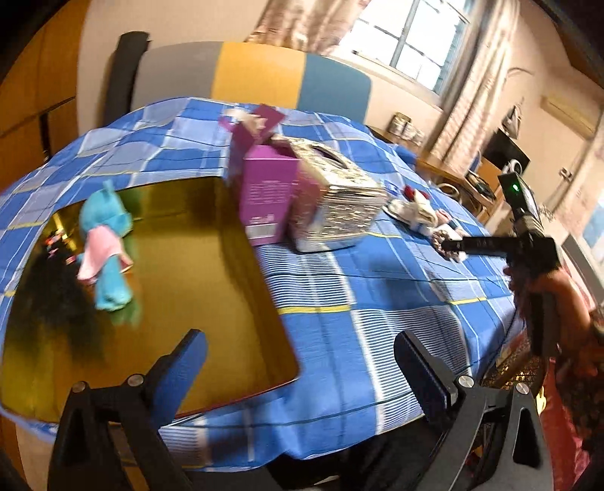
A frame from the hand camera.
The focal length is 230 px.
The shiny patterned tissue box at (336,200) to the turquoise plush toy at (108,249), how far?
25.1 centimetres

Depth of the point at (127,140) from the viewer?
43.5 centimetres from the camera.

Report the depth value at the purple carton at (264,189).
Approximately 23.4 centimetres.

Which is farther away in this picture, the point at (263,304) or the shiny patterned tissue box at (336,200)?
The shiny patterned tissue box at (336,200) is farther.

Would you say the turquoise plush toy at (108,249) sits under 8 centimetres away from the camera? Yes or no?
No

What's the distance to the shallow golden tray at (211,302) from the camera position?
I'd estimate 21.7 centimetres.

